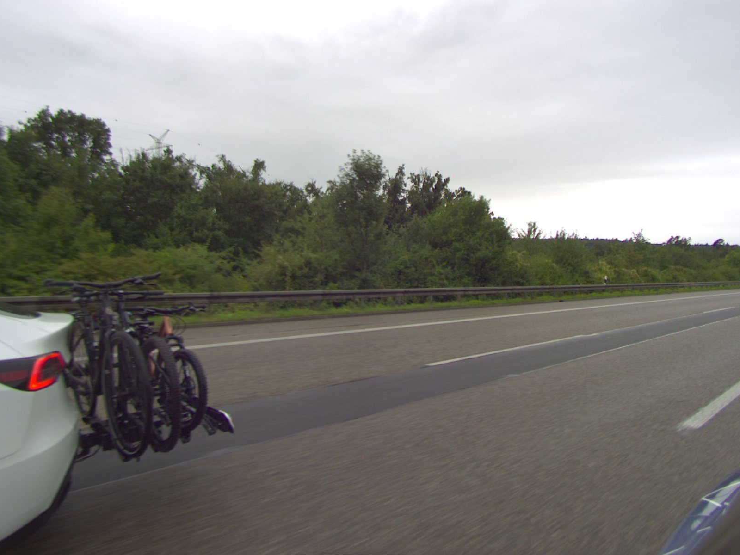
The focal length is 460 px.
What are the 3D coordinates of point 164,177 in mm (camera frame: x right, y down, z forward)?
(-18451, -8621, 40271)

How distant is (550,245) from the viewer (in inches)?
1594

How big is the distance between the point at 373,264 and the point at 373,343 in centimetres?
1682

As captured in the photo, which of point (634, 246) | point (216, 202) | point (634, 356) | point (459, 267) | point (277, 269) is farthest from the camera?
point (634, 246)

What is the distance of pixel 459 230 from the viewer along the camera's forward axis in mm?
26573

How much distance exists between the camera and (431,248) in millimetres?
29795

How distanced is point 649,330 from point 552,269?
2272 centimetres

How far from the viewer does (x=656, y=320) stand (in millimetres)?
15193

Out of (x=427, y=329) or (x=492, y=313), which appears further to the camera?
(x=492, y=313)

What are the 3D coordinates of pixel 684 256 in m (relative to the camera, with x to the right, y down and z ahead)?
(45.66, -2.92, 69.12)

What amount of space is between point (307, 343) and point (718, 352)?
8012 millimetres

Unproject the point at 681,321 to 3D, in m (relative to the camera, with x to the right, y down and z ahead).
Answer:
(10.04, 1.36, 15.37)

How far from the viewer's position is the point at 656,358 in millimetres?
8451

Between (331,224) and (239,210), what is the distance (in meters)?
23.1

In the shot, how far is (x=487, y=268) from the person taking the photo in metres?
26.7

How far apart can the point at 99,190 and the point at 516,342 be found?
133 ft

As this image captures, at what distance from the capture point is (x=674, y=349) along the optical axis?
9.48 meters

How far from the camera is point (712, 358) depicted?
28.1 ft

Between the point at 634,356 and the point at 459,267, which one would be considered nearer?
the point at 634,356

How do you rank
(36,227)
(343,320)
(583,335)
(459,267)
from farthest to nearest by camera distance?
(459,267), (36,227), (343,320), (583,335)

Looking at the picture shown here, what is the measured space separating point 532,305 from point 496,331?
10.2 meters

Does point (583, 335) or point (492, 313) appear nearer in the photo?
point (583, 335)

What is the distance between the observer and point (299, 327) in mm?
11923
